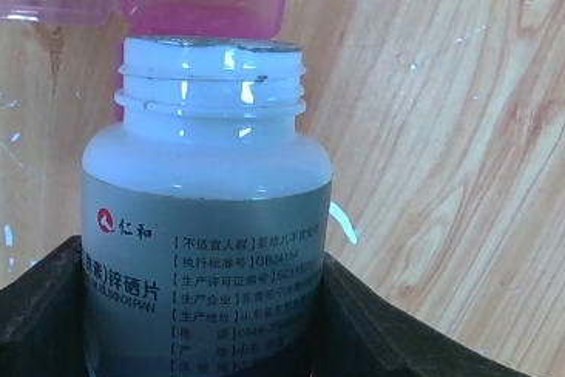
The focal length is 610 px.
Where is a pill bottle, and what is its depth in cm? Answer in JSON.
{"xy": [206, 195], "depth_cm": 10.1}
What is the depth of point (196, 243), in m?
0.102
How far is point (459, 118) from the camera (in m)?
0.175
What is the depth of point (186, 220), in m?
0.102
